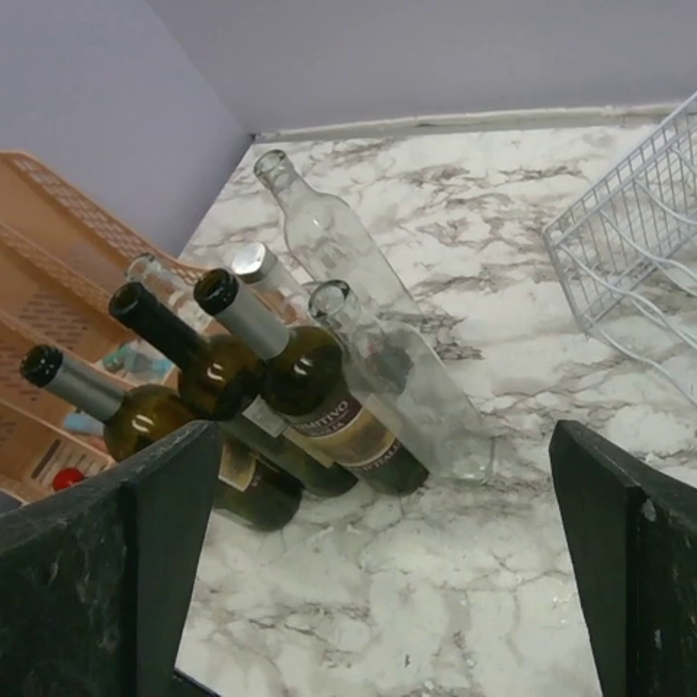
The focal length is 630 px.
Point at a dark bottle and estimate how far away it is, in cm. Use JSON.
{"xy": [219, 381], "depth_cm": 47.0}
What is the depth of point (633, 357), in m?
0.563
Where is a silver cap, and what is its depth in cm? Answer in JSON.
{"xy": [254, 260], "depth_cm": 47.8}
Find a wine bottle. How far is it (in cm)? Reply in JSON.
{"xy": [331, 246], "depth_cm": 54.9}
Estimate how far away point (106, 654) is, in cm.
9.4
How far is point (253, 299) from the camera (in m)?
0.404
